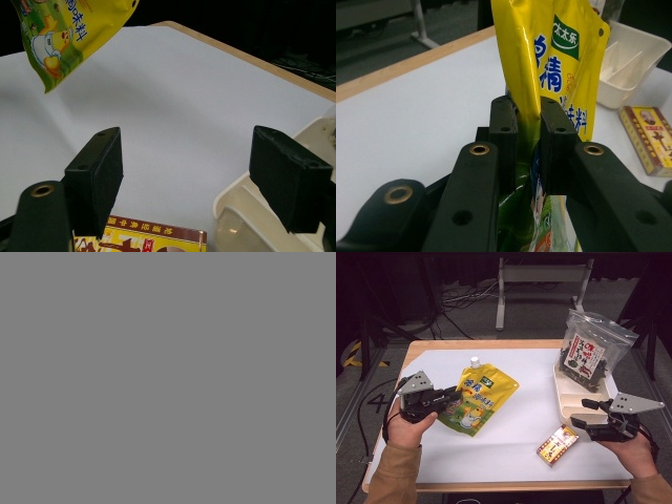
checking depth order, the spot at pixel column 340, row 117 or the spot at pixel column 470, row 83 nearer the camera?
spot at pixel column 340, row 117
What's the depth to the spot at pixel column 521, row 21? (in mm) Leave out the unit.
95
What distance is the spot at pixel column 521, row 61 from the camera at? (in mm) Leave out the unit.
97
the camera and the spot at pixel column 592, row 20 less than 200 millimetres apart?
Yes
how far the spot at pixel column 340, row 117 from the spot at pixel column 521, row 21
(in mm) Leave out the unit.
364
